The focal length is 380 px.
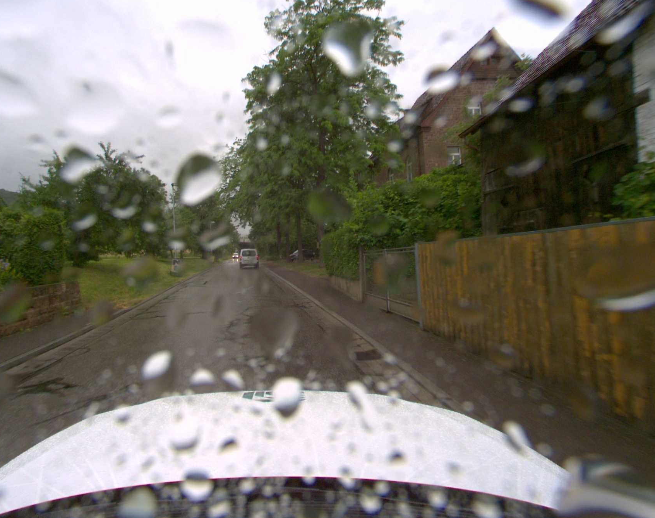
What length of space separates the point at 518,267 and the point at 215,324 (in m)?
5.56

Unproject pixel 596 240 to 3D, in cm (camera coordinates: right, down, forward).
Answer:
(224, -16, 362)

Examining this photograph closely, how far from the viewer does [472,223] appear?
1078 centimetres

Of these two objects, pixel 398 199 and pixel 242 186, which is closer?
pixel 398 199

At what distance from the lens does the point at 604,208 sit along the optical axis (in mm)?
7126

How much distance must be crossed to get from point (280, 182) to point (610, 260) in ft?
87.1

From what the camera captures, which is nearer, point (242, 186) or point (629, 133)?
point (629, 133)

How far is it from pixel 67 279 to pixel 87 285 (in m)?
3.38

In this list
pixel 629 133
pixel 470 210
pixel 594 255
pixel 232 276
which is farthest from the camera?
pixel 232 276

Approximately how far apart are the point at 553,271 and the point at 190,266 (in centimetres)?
3521

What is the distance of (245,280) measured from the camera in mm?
19163

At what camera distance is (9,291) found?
7.07 m

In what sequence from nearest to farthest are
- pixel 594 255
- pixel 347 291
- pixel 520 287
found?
pixel 594 255 → pixel 520 287 → pixel 347 291

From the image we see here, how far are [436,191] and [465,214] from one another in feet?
4.50

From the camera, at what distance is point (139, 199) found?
16.8 m

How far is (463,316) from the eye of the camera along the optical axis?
5.73m

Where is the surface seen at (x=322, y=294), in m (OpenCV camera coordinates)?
(-0.26, 1.14, 12.40)

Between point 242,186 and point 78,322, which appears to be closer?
point 78,322

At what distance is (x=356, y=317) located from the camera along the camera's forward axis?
851cm

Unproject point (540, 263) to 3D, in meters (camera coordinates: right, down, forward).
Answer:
(2.13, 0.04, 4.26)

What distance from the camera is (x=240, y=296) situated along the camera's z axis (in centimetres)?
1242

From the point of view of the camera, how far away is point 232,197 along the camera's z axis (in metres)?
47.2

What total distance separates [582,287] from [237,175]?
39123mm
